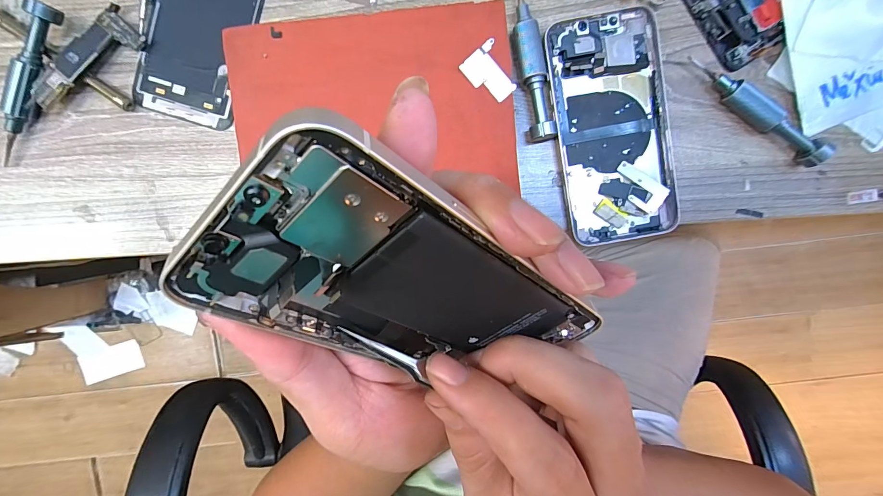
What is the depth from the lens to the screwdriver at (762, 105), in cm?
24.4
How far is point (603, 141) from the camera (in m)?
0.247
